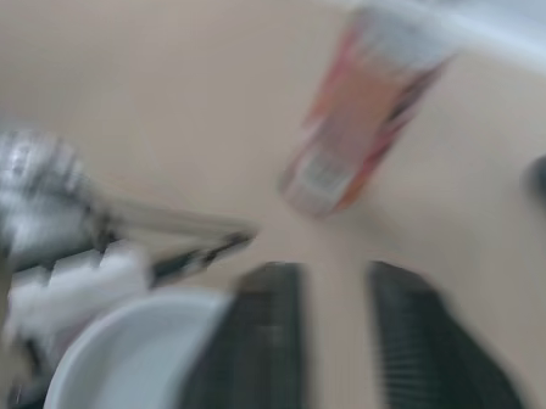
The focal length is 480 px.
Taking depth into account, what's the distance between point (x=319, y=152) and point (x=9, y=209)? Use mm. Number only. 202
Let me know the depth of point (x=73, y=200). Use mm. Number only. 267
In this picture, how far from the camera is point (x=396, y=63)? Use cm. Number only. 28.3
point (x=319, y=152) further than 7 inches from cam Yes.
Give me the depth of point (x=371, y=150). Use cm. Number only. 33.1
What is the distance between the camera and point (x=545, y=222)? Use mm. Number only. 472
